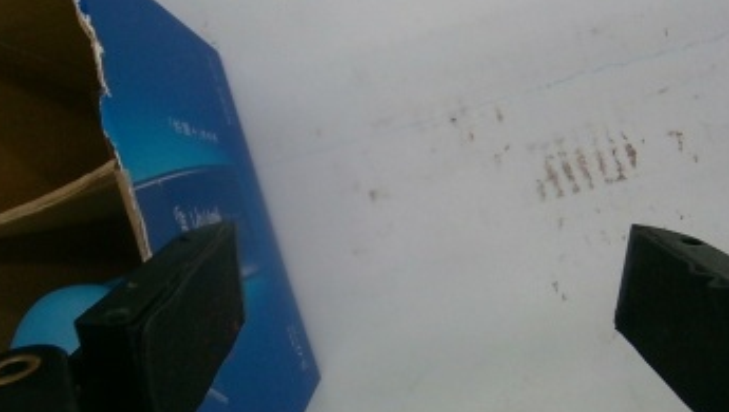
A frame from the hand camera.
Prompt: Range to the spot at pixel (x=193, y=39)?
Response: 28.3 cm.

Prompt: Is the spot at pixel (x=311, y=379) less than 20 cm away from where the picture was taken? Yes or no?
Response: No.

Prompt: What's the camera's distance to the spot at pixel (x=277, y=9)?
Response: 32.4 cm.

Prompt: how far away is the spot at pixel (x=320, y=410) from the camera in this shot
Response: 33.7 cm.

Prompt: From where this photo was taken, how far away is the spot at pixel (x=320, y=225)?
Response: 33.0 cm.

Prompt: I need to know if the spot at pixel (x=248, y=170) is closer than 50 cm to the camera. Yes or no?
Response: Yes.

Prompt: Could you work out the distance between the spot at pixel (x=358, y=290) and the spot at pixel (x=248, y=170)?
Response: 11.4 cm.

